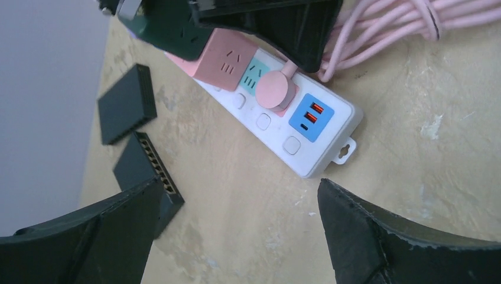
Splitting the picture with one vertical line so the pink power block located at column 220, row 66 and the white power strip land on different sides, which side gets the pink power block located at column 220, row 66: left or right?
Options: right | left
Answer:
left
Project the centers of the pink power block located at column 220, row 66 and the white power strip onto the image's horizontal axis. Which end of the resulting interval, right or left, comes from the pink power block located at column 220, row 66?
Options: left | right
Answer:
left
If the photo is trimmed a little at a time from the top, which of the white power strip or the pink power block located at column 220, row 66 gets cut off first?
Options: the white power strip | the pink power block
Answer:
the pink power block
